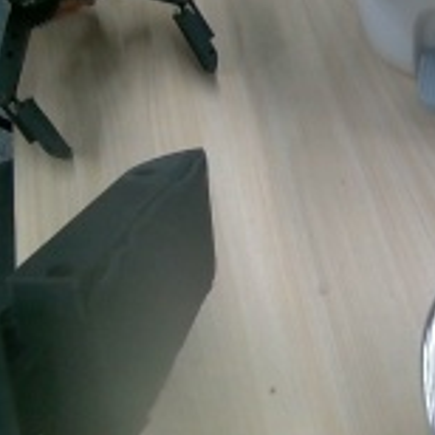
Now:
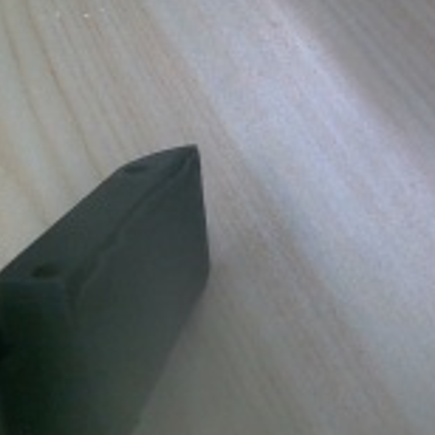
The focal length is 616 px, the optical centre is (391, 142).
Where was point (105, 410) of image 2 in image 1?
on the gripper
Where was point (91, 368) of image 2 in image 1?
on the gripper
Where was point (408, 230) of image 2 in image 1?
out of view
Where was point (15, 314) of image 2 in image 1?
on the gripper
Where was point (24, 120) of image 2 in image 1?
out of view
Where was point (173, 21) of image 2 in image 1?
out of view
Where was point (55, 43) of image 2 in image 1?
out of view
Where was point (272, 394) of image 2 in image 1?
out of view
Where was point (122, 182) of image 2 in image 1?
on the gripper
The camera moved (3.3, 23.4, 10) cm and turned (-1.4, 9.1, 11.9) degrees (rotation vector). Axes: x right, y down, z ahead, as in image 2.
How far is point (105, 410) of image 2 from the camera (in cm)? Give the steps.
In image 1: it moves with the camera, so can't triangulate
Estimated depth ≈ 6.0 cm
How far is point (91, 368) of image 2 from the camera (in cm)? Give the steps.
In image 1: it moves with the camera, so can't triangulate
Estimated depth ≈ 5.7 cm
